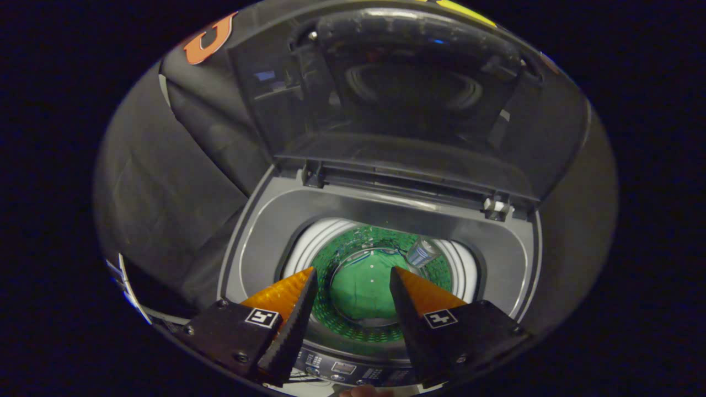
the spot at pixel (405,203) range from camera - 0.195 m
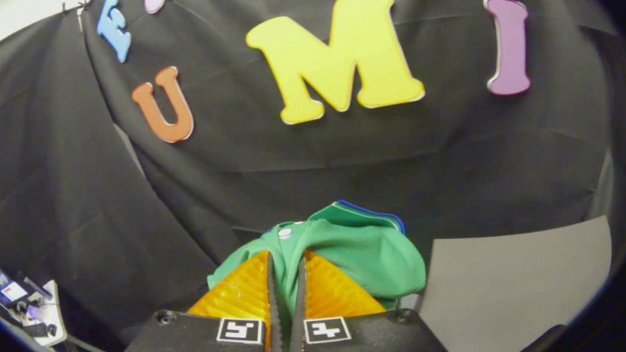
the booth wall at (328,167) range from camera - 0.708 m
